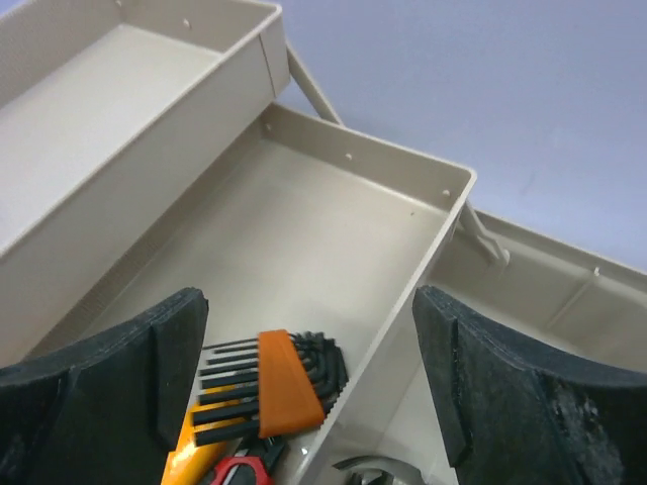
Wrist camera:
range pixel column 317, row 321 to pixel column 295, row 469 (millimetres):
73
estimated depth of pixel column 299, row 299 (millimetres):
230
pixel column 299, row 299–pixel column 619, row 174 distance (millimetres):
344
depth of pixel column 201, row 43 (millimetres):
259
